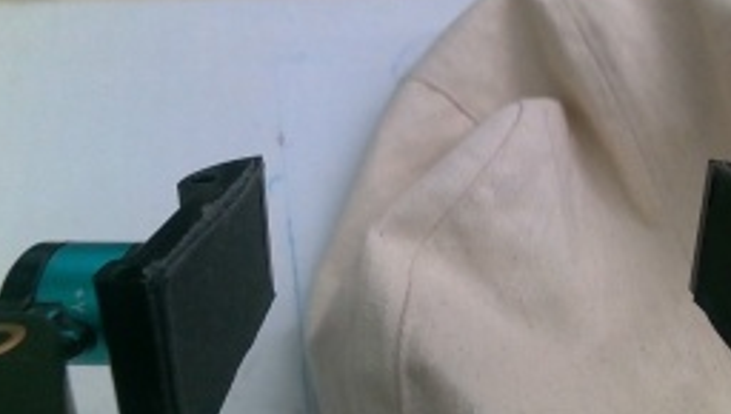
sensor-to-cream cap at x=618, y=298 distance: 21 cm
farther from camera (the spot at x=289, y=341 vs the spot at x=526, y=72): the spot at x=526, y=72
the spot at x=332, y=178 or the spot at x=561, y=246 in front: the spot at x=561, y=246
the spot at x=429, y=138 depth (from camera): 23 cm
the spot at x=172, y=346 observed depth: 7 cm
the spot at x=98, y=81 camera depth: 26 cm
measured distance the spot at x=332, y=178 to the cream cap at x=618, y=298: 11 cm
